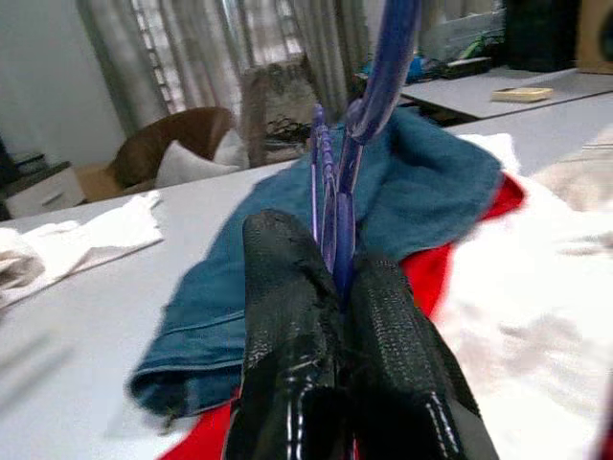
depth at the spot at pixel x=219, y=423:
21.8 centimeters.
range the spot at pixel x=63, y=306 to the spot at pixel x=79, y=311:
3.5 centimeters.
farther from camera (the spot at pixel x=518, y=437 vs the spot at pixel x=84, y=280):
The spot at pixel x=84, y=280.
